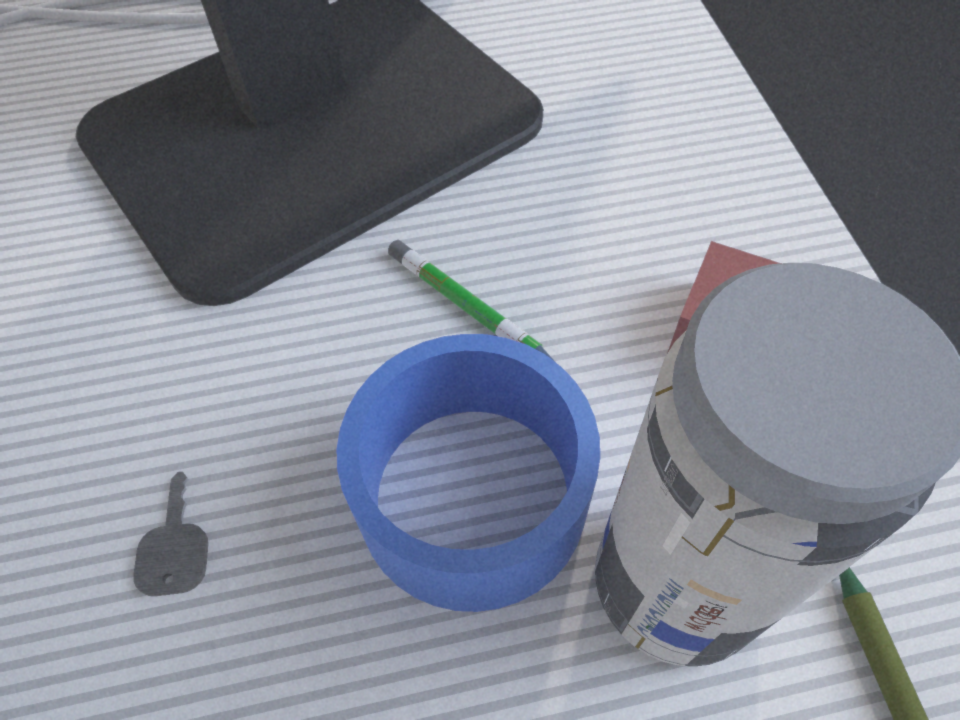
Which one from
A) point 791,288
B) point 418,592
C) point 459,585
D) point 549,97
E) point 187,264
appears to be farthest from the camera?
point 549,97

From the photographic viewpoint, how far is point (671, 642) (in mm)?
237

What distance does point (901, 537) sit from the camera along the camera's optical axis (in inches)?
11.27

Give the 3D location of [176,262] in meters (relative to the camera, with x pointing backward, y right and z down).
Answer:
(-0.355, -0.144, -0.046)

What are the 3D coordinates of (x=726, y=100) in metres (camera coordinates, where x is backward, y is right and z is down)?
(-0.423, 0.140, -0.147)

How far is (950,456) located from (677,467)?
0.165 ft

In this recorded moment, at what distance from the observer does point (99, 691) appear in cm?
26.3

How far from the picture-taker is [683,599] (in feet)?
0.664

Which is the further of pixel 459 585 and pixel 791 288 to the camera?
pixel 459 585

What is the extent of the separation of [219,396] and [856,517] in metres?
0.262

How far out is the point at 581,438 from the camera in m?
0.259

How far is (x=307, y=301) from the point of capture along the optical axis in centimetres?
35.3

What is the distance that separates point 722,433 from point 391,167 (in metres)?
0.283

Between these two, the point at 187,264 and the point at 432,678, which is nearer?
the point at 432,678

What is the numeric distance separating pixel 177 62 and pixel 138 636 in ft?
1.114

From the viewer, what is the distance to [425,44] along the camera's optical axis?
44.1 cm

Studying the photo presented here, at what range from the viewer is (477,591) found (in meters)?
0.252

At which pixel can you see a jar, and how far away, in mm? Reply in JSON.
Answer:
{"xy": [774, 456], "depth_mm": 140}
